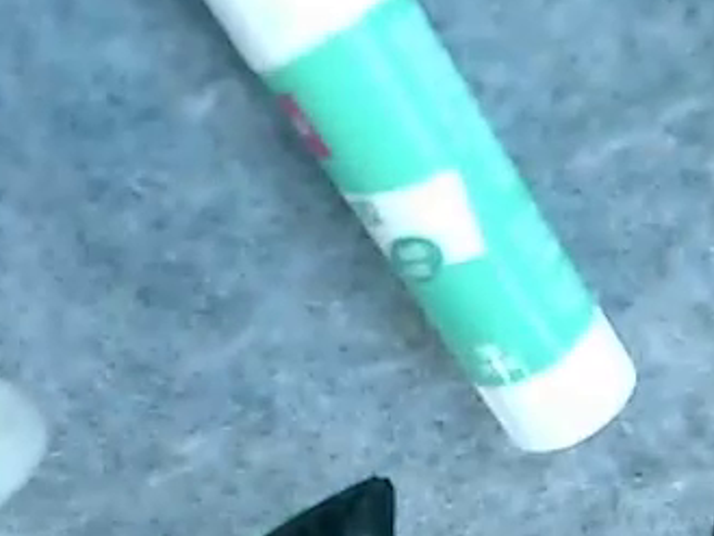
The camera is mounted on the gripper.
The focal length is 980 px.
### What's the camera's distance to the spot at pixel <374, 482> in mm? No need to be exact. Reply in plain English.
Roughly 120 mm.

### Depth check: which is nearer the camera, the spot at pixel <313, 465> or the spot at pixel <44, 37>? Reply in plain English.
The spot at pixel <44, 37> is nearer.

### Estimate depth: the spot at pixel <426, 207>. Report lengths in mm. No need to be exact. Reply in plain English.
114 mm.

### How far away from the viewer does the spot at pixel <278, 92> sit in mm? No need to be exact. Reply in plain English.
Roughly 113 mm.

### At what distance from the camera does the spot at pixel <680, 534> appear in mm? No need to be exact. Reply in plain English.
The camera is 152 mm from the spot at pixel <680, 534>.

### Any idea how far the spot at pixel <426, 207> is from the spot at pixel <500, 276> in mm? No need to be exact. Reply in plain English.
approx 13 mm

